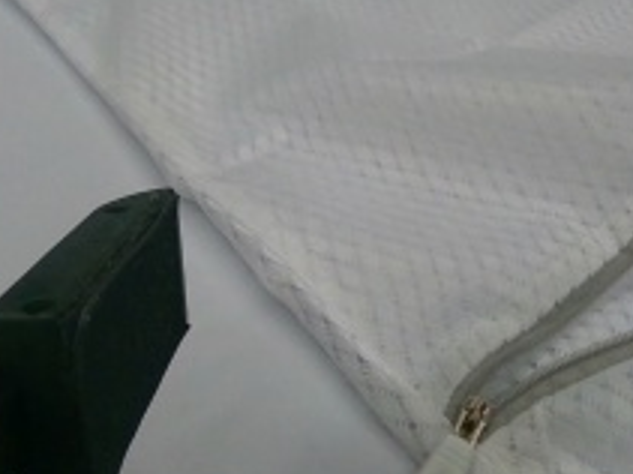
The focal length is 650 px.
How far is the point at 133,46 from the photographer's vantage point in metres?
0.262

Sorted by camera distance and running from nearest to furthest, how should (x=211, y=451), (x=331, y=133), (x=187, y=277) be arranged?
1. (x=211, y=451)
2. (x=187, y=277)
3. (x=331, y=133)

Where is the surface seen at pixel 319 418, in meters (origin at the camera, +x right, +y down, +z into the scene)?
(0.001, 0.043, 0.157)

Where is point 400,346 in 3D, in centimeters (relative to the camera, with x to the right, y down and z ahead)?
(2.1, 2.8, 16.6)

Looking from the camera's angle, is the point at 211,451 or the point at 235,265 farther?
the point at 235,265

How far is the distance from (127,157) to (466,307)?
0.121m

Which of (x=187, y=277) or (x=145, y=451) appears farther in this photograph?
(x=187, y=277)

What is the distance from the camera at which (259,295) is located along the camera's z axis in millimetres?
178

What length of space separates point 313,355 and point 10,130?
138 mm

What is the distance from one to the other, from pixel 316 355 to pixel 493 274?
55 mm

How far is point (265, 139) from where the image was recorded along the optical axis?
22.0 centimetres

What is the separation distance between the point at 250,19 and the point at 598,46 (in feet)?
0.476

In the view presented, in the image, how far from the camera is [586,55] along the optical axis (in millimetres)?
255

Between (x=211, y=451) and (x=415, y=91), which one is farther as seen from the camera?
(x=415, y=91)

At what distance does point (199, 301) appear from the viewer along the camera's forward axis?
17.8 centimetres

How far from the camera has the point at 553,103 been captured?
0.765 ft

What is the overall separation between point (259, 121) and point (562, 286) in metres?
0.114

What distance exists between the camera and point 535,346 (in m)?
0.166

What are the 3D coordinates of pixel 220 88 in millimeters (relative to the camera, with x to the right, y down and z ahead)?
(-35, -55, 239)

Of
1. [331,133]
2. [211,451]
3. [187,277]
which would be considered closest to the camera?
[211,451]

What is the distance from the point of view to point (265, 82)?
24.1 cm

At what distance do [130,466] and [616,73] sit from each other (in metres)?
0.218

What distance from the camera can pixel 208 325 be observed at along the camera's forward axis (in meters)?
0.173
